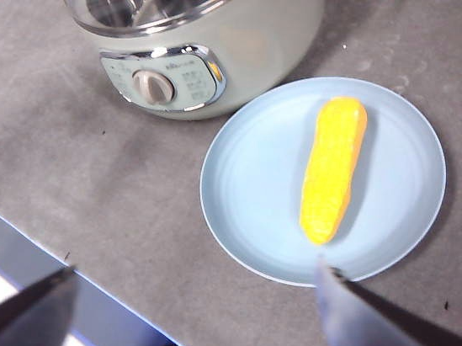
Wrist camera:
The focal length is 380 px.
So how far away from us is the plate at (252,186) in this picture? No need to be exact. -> About 36 cm from the camera.
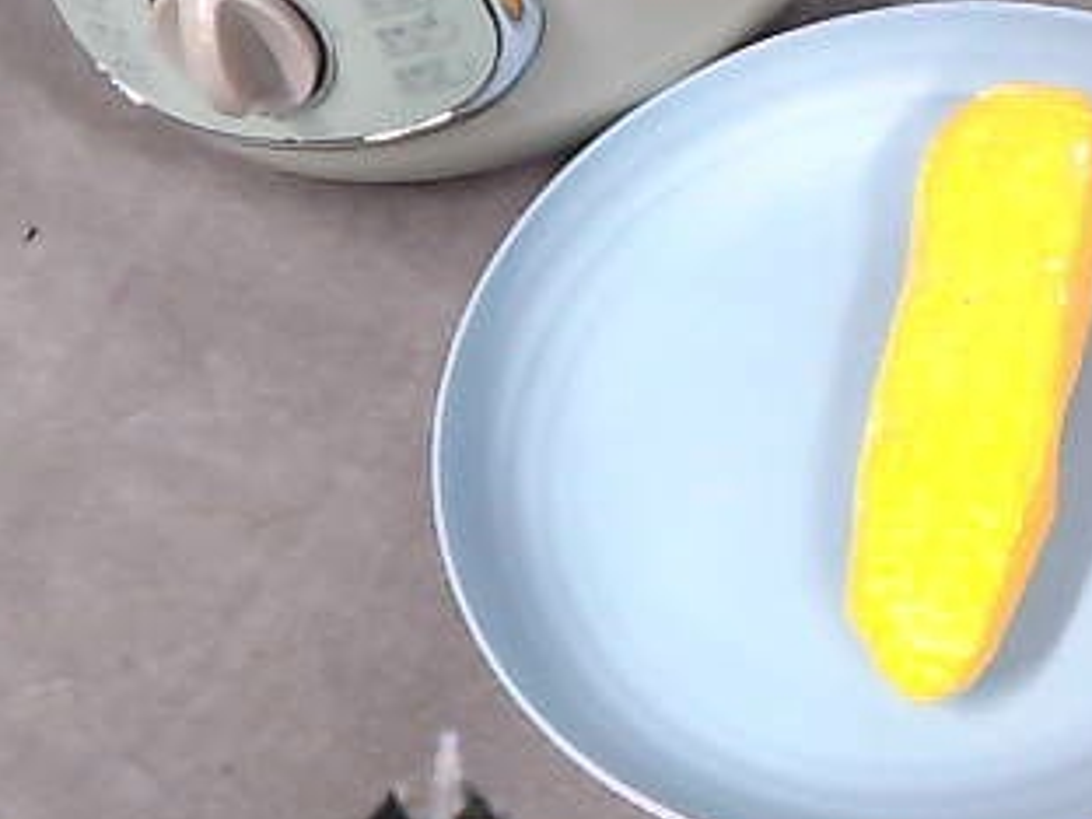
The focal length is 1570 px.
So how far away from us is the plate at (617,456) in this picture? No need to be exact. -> About 37 cm from the camera.
